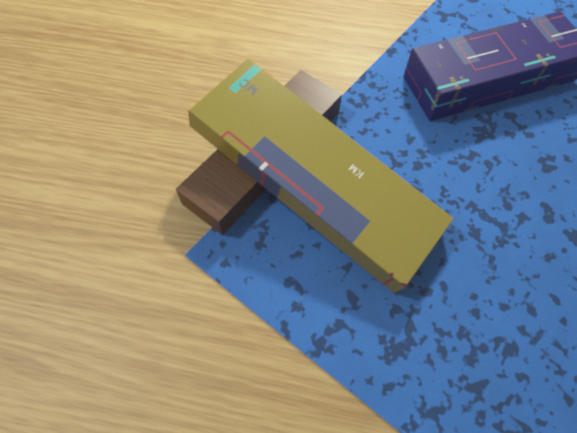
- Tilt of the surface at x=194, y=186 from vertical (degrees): 90 deg
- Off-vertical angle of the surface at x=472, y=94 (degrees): 0 deg
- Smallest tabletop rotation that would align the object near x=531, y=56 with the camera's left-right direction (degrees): 19 deg
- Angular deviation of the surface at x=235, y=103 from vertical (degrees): 79 deg
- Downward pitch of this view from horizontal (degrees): 63 deg
